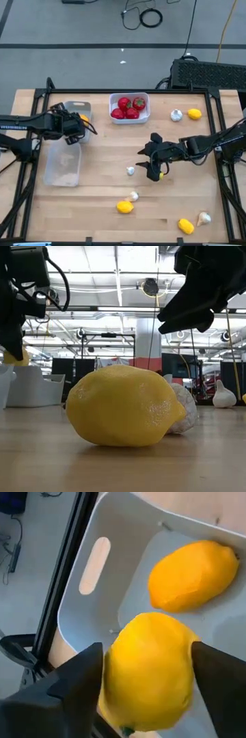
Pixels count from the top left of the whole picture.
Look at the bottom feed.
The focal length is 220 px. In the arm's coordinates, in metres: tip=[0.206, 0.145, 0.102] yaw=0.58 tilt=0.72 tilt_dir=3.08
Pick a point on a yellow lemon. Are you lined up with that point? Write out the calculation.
Yellow lemon: at (149, 671)
Going straight down, the gripper lands at: (146, 655)
Offset right in the image ≈ 0.010 m
Offset up in the image ≈ -0.004 m
Image right, in the arm's axes = (cos(yaw), sin(yaw)) = (cos(0.58), sin(0.58)) = (0.836, 0.548)
Image up, in the arm's axes = (-sin(yaw), cos(yaw)) = (-0.548, 0.836)
Move = offset right · image right + offset up · image up = 0.010 · (0.836, 0.548) + (-0.004) · (-0.548, 0.836) = (0.011, 0.002) m
Target = tip + move = (0.206, 0.145) + (0.011, 0.002) = (0.217, 0.147) m
Distance to move = √(0.011² + 0.002²) = 0.011 m
Lined up (within 0.02 m)? 0.011 < 0.02, so yes
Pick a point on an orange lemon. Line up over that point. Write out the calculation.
Orange lemon: at (193, 573)
Going straight down, the gripper lands at: (146, 655)
Offset right in the image ≈ 0.001 m
Offset up in the image ≈ 0.056 m
Image right, in the arm's axes = (cos(yaw), sin(yaw)) = (cos(0.58), sin(0.58)) = (0.836, 0.548)
Image up, in the arm's axes = (-sin(yaw), cos(yaw)) = (-0.548, 0.836)
Move = offset right · image right + offset up · image up = 0.001 · (0.836, 0.548) + 0.056 · (-0.548, 0.836) = (-0.030, 0.047) m
Target = tip + move = (0.206, 0.145) + (-0.030, 0.047) = (0.176, 0.192) m
Distance to move = √((-0.030)² + 0.047²) = 0.056 m
Lined up before moving (within 0.02 m)? 0.056 ≥ 0.02, so no
